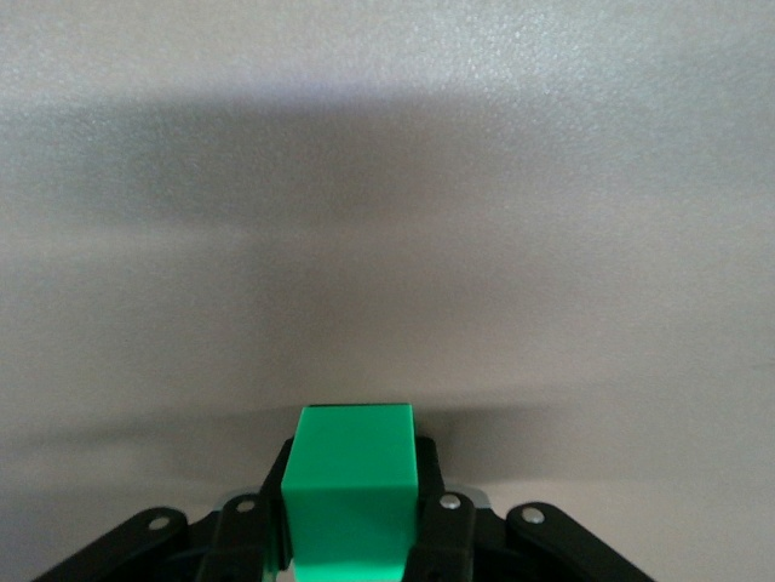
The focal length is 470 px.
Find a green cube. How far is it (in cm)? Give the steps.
Position in the image: (351, 472)
Endpoints: (282, 493), (417, 493)
Apparent size = 417 - 282 = 135 px
Actual size ≈ 3.4 cm
Distance from the camera = focal length × actual size / apparent size = 470 × 3.4 / 135 = 11.8 cm
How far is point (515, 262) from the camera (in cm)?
12.5
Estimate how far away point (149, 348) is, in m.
0.138
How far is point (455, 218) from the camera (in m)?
0.121
